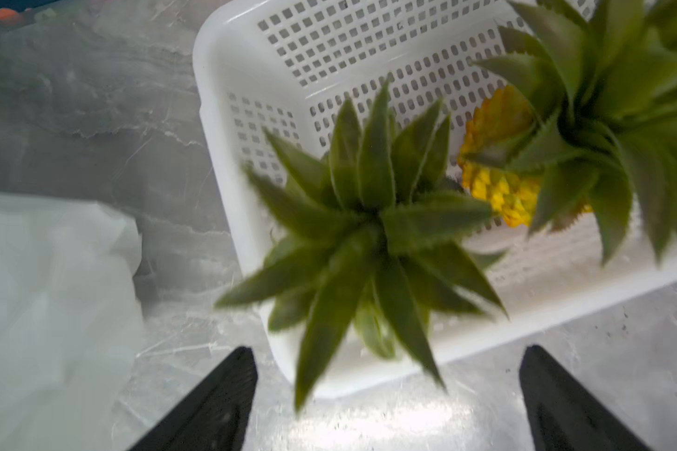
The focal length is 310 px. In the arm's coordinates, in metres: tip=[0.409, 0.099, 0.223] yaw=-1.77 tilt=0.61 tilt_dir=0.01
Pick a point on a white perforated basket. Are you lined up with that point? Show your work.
White perforated basket: pixel (397, 5)
Going straight down, the gripper lands at: (412, 273)
Error right in the picture ≈ -0.008 m
Error up in the picture ≈ 0.212 m
Picture right, in the arm's axes = (cos(yaw), sin(yaw)) = (cos(-1.77), sin(-1.77)) = (-0.198, -0.980)
Picture up, in the arm's axes = (-sin(yaw), cos(yaw)) = (0.980, -0.198)
Move = error right * picture right + error up * picture up = -0.008 * (-0.198, -0.980) + 0.212 * (0.980, -0.198) = (0.209, -0.034) m
New position = tip + move = (0.409, 0.099) + (0.209, -0.034) = (0.618, 0.065) m
Length of the move = sqrt(0.209^2 + (-0.034)^2) = 0.212 m
Lined up (within 0.02 m)? 0.212 >= 0.02, so no
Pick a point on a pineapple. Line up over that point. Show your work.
Pineapple: pixel (602, 137)
Going straight down, the gripper lands at: (412, 273)
Error right in the picture ≈ 0.079 m
Error up in the picture ≈ 0.070 m
Picture right, in the arm's axes = (cos(yaw), sin(yaw)) = (cos(-1.77), sin(-1.77)) = (-0.198, -0.980)
Picture up, in the arm's axes = (-sin(yaw), cos(yaw)) = (0.980, -0.198)
Move = error right * picture right + error up * picture up = 0.079 * (-0.198, -0.980) + 0.070 * (0.980, -0.198) = (0.053, -0.091) m
New position = tip + move = (0.409, 0.099) + (0.053, -0.091) = (0.462, 0.008) m
Length of the move = sqrt(0.053^2 + (-0.091)^2) = 0.105 m
Lined up to begin with (within 0.02 m)? 0.105 >= 0.02, so no
